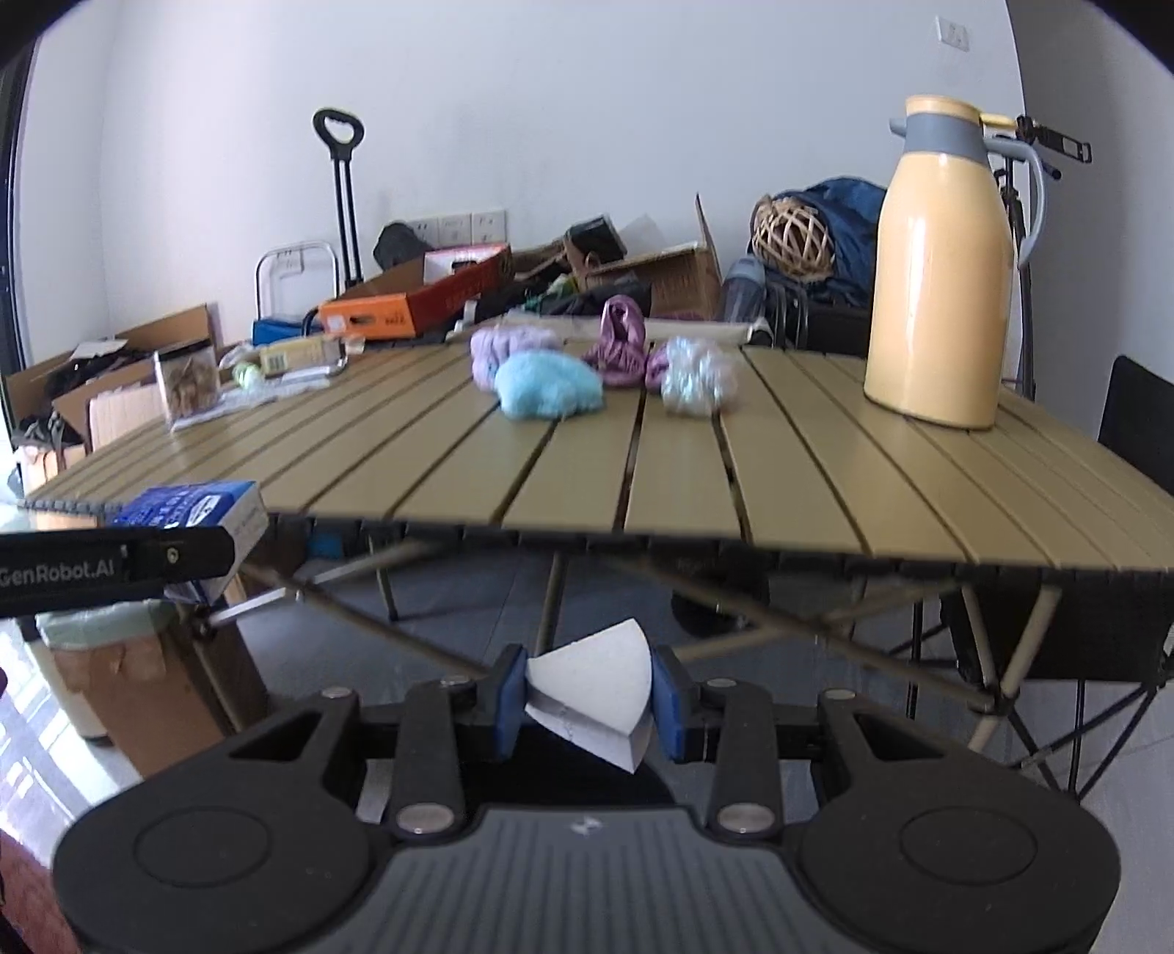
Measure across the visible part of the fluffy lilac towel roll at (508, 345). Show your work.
Actual size ~ 7.2 cm
Edges: (473, 368), (539, 327)
Apparent size = sqrt((539 - 473)**2 + (368 - 327)**2) = 78 px
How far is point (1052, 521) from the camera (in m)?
0.250
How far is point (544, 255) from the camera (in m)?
1.083
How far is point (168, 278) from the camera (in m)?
1.247
